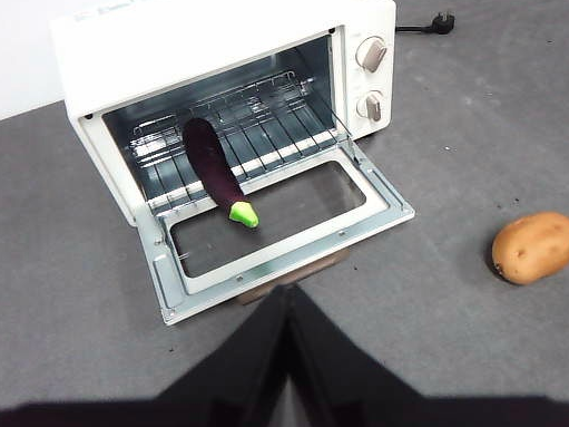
nearer to lens (the eggplant near (x=213, y=170) / the table near (x=22, y=264)) = the eggplant
depth at the oven near (x=222, y=20) = 0.560 metres
pixel (x=18, y=97) distance from viewpoint = 0.833 metres
the lowered door near (x=280, y=224) distance to camera = 0.628 metres
